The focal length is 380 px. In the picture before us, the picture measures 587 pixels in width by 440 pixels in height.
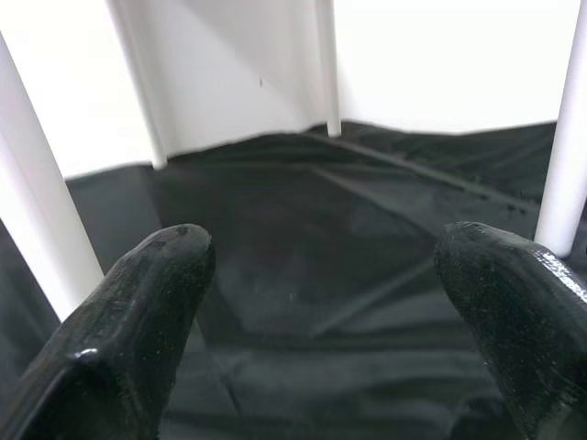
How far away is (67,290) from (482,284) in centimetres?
20.2

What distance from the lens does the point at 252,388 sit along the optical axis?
0.673 feet

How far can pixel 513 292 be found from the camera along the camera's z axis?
0.229 feet

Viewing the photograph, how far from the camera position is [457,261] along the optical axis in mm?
89

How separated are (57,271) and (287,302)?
5.62 inches

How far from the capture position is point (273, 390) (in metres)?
0.20

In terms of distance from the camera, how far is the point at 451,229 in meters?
0.09

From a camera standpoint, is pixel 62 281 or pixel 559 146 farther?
pixel 559 146

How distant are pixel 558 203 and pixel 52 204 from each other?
1.023 feet

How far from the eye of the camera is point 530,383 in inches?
2.62

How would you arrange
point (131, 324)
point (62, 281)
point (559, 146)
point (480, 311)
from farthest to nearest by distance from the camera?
point (559, 146)
point (62, 281)
point (480, 311)
point (131, 324)

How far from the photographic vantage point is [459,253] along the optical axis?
0.09 meters

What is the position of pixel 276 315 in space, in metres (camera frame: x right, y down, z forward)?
(-0.013, 0.065, 0.256)

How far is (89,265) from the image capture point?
206mm

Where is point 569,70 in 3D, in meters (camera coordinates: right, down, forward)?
(0.172, -0.095, 0.234)

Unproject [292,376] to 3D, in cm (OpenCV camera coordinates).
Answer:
(-0.2, 8.8, 21.1)

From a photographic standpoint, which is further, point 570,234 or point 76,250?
point 570,234

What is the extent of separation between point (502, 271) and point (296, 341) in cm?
17.9

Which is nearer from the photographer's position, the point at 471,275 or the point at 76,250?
the point at 471,275

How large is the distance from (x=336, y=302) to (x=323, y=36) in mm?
529

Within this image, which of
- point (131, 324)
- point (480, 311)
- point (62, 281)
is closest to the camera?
point (131, 324)

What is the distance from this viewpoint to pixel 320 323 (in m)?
0.25
